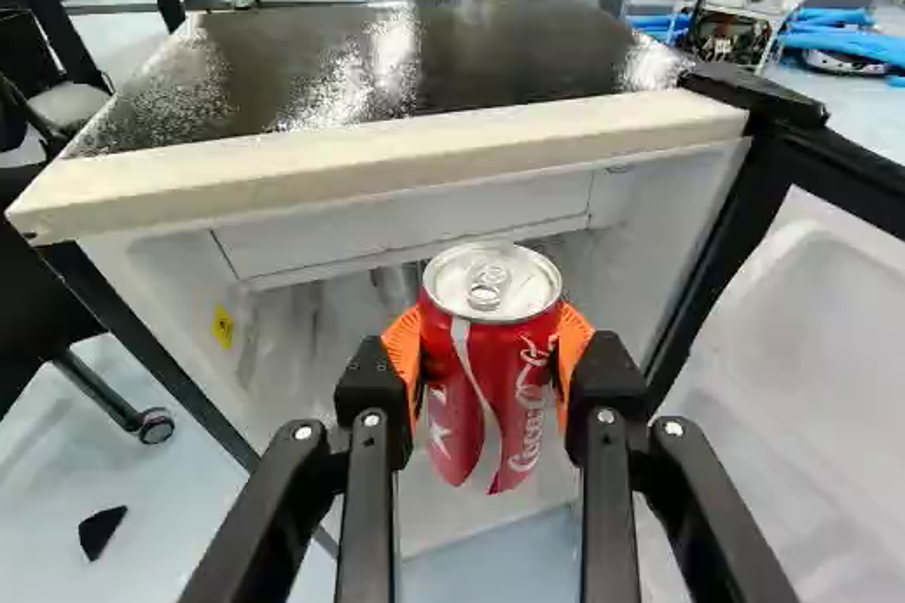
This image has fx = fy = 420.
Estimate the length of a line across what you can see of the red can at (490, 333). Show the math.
True size ≈ 11.3 cm
Opposite edges: (490, 243), (490, 492)
Size in the image = 492 - 243 = 249 px
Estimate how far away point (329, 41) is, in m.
0.39
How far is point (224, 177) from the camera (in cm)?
21.5
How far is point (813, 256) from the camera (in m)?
0.26
